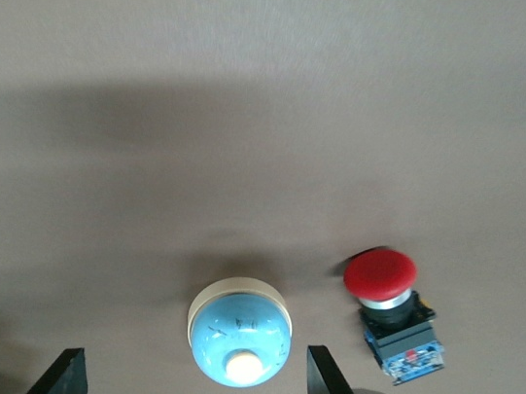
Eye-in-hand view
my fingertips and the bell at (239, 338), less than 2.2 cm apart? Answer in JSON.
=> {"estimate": false}
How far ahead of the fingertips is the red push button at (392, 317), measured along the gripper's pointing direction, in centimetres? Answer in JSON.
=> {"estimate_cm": 4.2}
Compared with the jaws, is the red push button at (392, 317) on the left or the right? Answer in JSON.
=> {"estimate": "right"}
